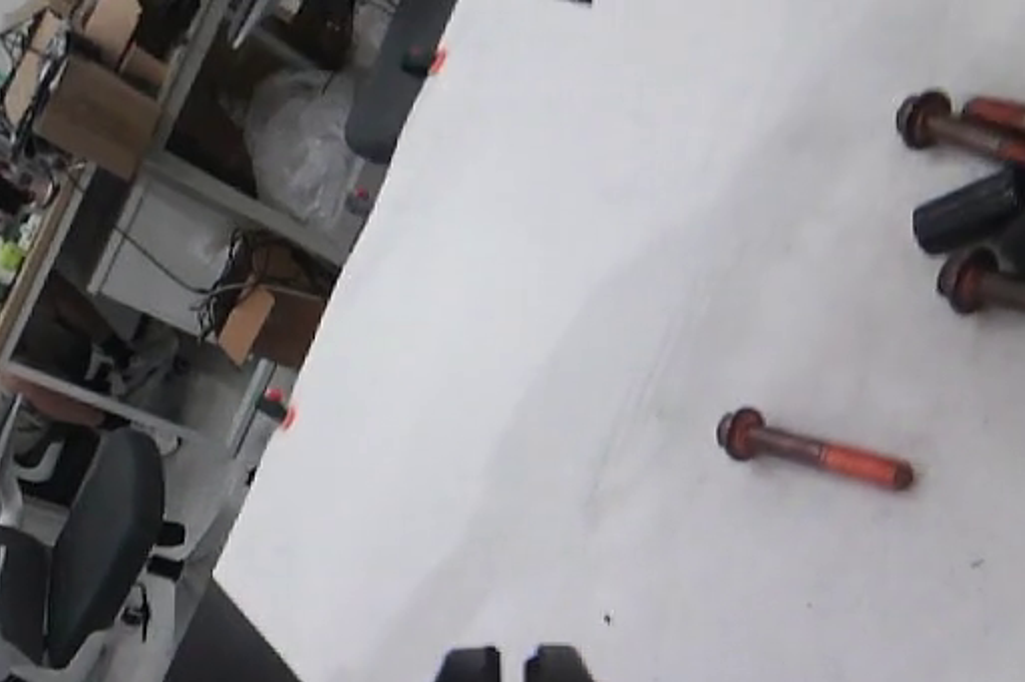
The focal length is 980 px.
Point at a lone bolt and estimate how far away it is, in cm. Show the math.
Position in the image: (817, 452)
Edges: (716, 428), (913, 468)
Size in the image = sqrt((913 - 716)**2 + (468 - 428)**2) = 201 px
Actual size ~ 7.2 cm
Depth = focal length * actual size / size in the image = 980 * 7.2 / 201 = 35.1 cm
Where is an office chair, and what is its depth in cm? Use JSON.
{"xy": [85, 554], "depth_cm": 221.6}
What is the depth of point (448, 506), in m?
0.51
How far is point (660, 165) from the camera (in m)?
0.47
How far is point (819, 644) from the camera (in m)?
0.31
